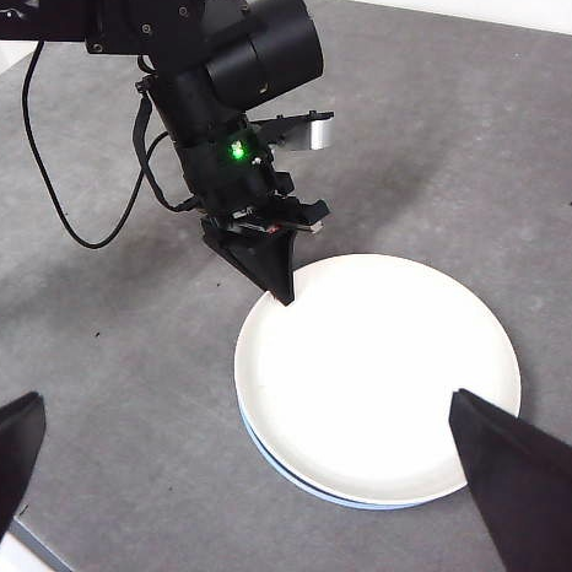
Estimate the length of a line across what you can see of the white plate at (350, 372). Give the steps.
Real span ≈ 20.1 cm
Edges: (298, 476), (447, 276)
Span in the image = √((447 − 298)² + (476 − 276)²) = 249 px
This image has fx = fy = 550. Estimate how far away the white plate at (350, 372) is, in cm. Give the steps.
Depth = focal length × real span ÷ span in the image = 550 × 20.1 ÷ 249 = 44.4 cm
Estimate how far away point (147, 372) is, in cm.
48.0
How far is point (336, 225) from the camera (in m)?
0.553
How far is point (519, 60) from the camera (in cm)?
67.1
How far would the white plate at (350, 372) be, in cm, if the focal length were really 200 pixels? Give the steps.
Depth = focal length × real span ÷ span in the image = 200 × 20.1 ÷ 249 = 16.1 cm
